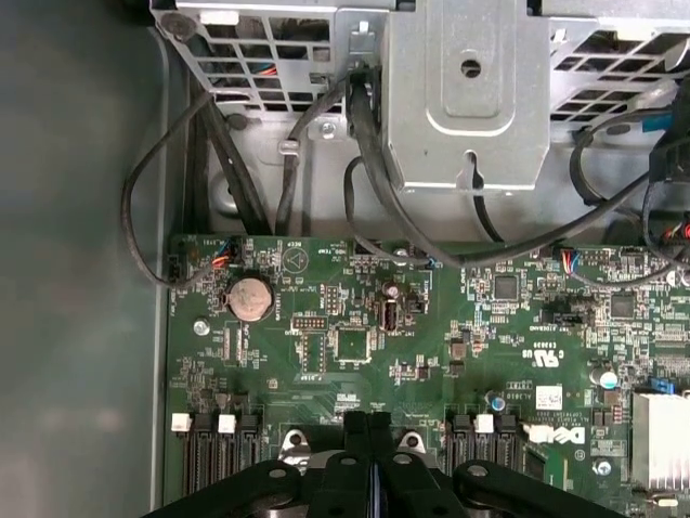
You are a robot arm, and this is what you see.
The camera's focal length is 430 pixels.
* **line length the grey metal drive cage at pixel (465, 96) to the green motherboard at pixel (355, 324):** 0.116 m
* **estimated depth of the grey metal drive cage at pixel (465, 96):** 0.127 m
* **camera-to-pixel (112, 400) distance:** 0.160 m
